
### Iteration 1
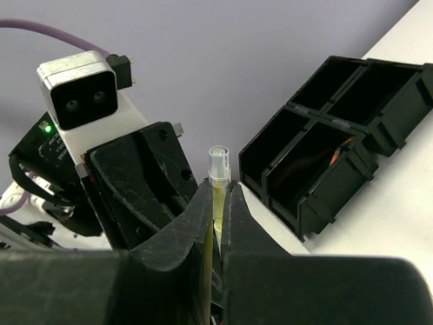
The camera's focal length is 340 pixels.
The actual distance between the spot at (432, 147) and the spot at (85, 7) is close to 62.4 cm.
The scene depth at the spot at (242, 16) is 69.2 cm.
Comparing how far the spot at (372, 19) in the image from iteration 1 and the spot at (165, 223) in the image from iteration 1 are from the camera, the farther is the spot at (372, 19) in the image from iteration 1.

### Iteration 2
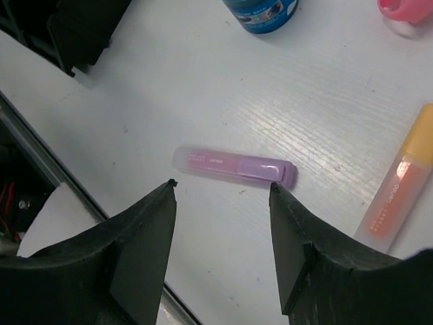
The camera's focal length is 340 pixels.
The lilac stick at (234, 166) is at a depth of 29.4 cm.
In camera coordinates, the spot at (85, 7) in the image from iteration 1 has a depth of 61.5 cm.
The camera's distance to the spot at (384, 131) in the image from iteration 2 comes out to 25.0 cm.
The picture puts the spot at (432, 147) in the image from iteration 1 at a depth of 47.7 cm.
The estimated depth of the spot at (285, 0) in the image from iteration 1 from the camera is 70.2 cm.
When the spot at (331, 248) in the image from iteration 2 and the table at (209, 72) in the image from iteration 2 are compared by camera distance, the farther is the table at (209, 72) in the image from iteration 2.
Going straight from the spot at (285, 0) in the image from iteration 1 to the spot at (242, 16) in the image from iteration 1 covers 10.2 cm.
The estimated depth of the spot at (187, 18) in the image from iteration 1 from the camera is 66.6 cm.
